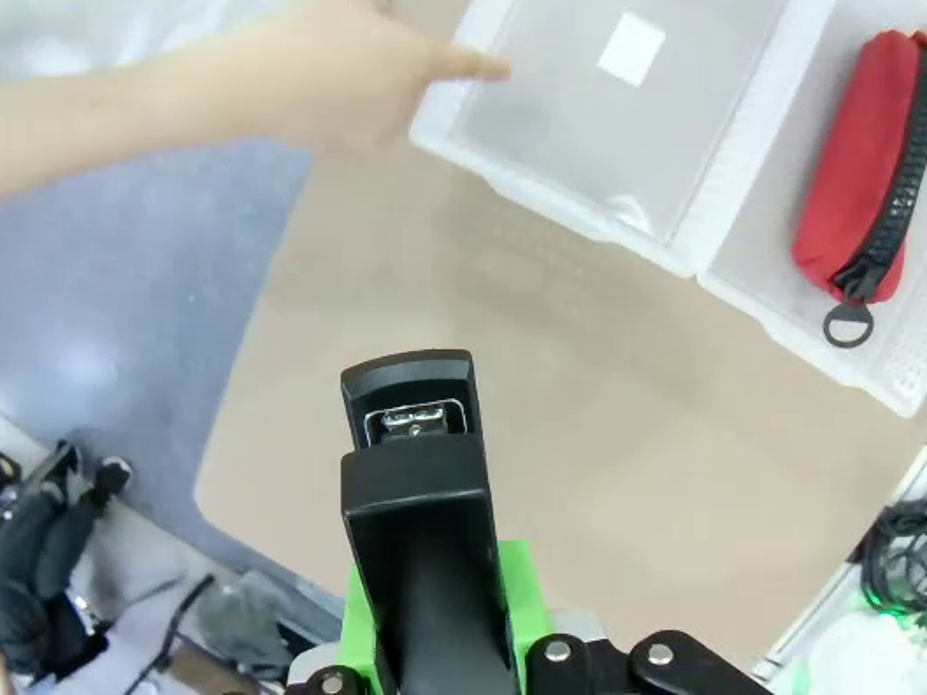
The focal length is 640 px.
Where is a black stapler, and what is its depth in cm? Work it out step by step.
Location: (413, 508)
Opposite edges: (357, 572), (498, 551)
Apparent size = sqrt((498 - 357)**2 + (572 - 551)**2) = 143 px
Actual size ~ 2.6 cm
Distance from the camera = focal length * actual size / apparent size = 640 * 2.6 / 143 = 11.6 cm
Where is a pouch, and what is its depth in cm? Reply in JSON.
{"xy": [864, 164], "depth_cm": 33.8}
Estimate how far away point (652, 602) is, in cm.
54.1
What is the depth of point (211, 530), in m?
1.469
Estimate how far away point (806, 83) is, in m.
0.401
